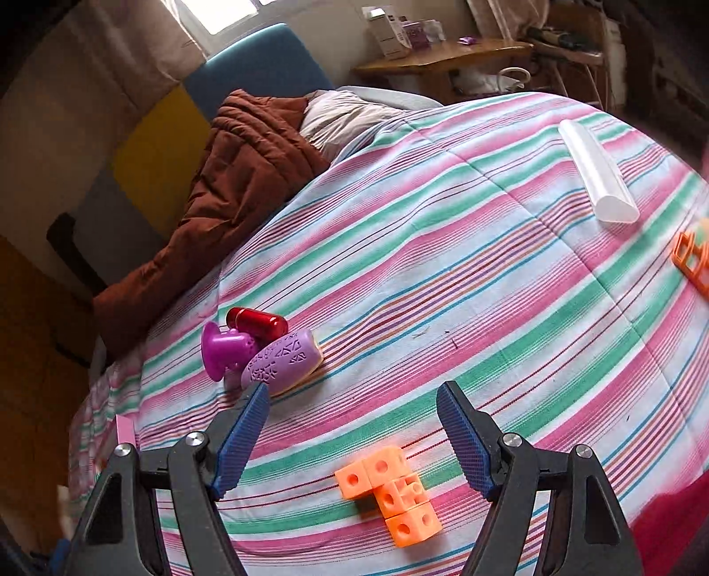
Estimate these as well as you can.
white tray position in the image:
No white tray visible.
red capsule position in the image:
(x=257, y=322)
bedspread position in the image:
(x=443, y=265)
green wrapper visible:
No.
